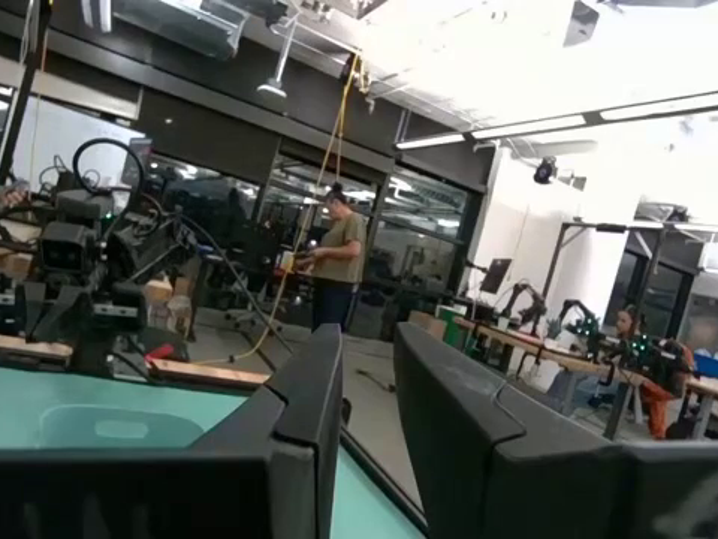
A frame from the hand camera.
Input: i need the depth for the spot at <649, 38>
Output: 3056 millimeters
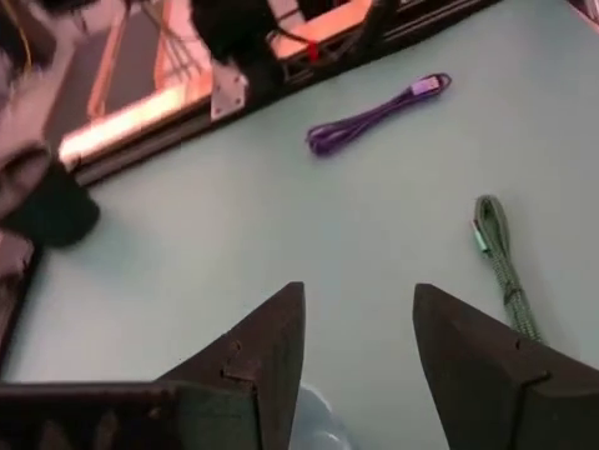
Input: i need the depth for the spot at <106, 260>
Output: 506 millimeters
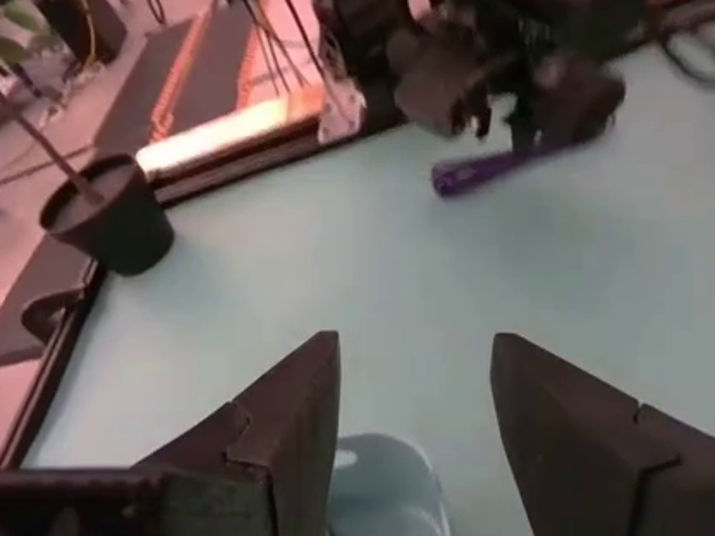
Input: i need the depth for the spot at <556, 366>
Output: 88 millimeters
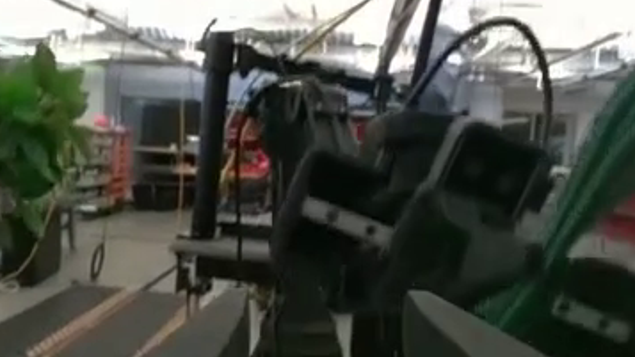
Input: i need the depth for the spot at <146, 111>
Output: 5344 millimeters
